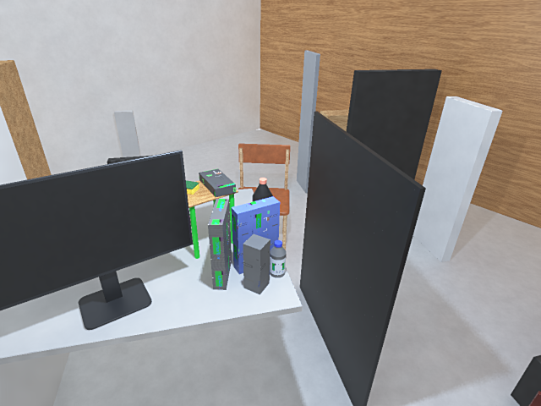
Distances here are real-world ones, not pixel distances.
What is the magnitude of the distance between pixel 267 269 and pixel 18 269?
0.77 metres

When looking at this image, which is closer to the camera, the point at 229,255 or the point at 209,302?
the point at 209,302

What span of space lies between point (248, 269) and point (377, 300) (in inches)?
22.78

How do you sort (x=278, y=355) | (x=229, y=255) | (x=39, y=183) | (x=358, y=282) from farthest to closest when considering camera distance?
1. (x=278, y=355)
2. (x=358, y=282)
3. (x=229, y=255)
4. (x=39, y=183)

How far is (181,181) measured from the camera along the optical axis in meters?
1.15

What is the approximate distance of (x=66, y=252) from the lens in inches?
40.58

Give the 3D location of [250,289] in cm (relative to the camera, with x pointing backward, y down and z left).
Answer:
(-127.0, 32.5, 7.4)

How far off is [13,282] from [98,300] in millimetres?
285

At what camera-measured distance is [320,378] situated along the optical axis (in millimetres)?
1896

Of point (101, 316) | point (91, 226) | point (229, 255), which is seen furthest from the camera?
point (229, 255)

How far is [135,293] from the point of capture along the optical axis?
4.053 feet

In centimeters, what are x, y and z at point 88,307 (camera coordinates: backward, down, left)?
(-117.5, 36.2, 63.2)

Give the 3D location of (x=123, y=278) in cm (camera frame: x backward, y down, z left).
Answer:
(-131.9, 29.4, 57.1)

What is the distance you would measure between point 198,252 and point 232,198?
268 millimetres

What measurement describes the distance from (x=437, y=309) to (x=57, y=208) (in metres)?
2.37

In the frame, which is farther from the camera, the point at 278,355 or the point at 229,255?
the point at 278,355

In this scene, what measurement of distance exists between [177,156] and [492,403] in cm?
203.0

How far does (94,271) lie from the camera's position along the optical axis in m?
1.11

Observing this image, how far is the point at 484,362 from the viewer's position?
2.01 m

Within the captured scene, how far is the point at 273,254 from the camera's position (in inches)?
50.97

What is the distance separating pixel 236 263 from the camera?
1352 millimetres

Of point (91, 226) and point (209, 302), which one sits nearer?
point (91, 226)

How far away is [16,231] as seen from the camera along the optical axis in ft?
3.05
